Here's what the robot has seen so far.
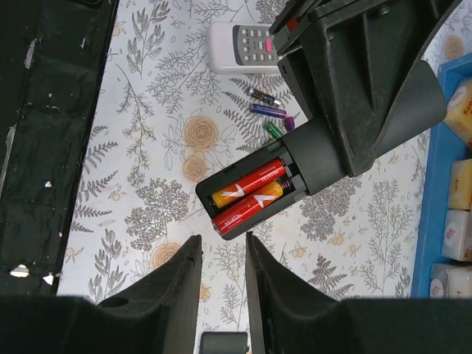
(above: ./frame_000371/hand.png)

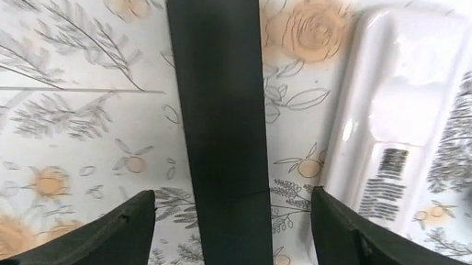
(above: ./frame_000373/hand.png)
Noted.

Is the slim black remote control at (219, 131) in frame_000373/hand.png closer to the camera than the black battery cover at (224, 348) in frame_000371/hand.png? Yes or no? Yes
